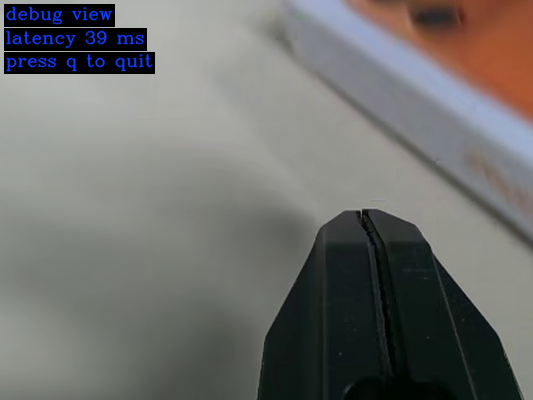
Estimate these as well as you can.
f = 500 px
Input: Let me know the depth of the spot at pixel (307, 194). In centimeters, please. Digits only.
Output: 13.1
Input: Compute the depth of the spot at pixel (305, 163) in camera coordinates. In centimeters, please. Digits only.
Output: 13.6
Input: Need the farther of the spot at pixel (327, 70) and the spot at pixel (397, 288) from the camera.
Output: spot at pixel (327, 70)
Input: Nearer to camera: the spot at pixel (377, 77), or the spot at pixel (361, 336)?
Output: spot at pixel (361, 336)
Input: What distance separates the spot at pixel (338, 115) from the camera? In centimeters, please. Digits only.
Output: 14.5
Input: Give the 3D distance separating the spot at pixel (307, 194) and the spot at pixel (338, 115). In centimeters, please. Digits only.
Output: 2.9
